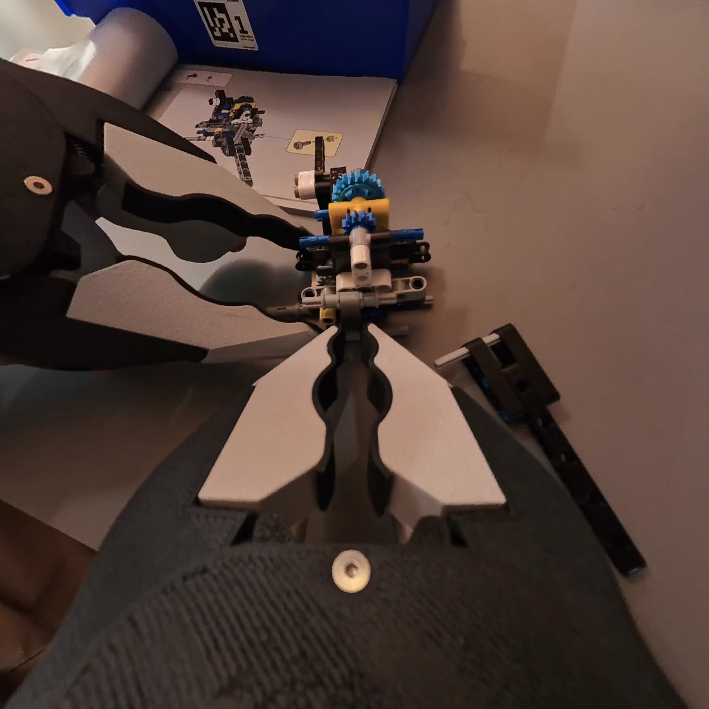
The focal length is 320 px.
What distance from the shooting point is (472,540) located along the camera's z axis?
2.29 inches

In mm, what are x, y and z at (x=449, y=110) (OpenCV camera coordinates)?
(65, -169, 217)

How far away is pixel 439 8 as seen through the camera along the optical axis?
0.848ft

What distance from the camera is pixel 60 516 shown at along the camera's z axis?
0.150m

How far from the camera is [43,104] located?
9.9 centimetres

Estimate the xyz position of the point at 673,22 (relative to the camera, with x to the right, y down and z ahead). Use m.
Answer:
(0.228, -0.238, 0.225)

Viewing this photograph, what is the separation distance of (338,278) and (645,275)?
0.159m

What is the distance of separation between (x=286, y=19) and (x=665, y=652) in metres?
0.382

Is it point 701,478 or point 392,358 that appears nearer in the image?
point 392,358

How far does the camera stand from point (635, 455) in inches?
5.32

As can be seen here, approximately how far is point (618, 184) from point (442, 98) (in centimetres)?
12.9

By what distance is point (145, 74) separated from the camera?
9.21 inches

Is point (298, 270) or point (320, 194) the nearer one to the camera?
point (320, 194)

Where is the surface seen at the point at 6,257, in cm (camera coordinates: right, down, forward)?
(-9.5, -2.6, 8.6)

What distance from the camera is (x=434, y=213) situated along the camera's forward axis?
18.9 cm

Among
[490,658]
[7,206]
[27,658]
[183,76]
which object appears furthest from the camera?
[183,76]

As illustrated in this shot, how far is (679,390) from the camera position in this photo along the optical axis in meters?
0.142

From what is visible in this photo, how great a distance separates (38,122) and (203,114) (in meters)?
0.178

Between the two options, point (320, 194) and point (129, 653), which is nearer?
point (129, 653)

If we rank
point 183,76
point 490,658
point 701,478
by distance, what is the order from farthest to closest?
point 183,76
point 701,478
point 490,658

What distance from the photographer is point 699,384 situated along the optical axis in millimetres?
142

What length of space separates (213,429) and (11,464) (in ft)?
0.539

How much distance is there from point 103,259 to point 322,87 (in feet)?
0.685
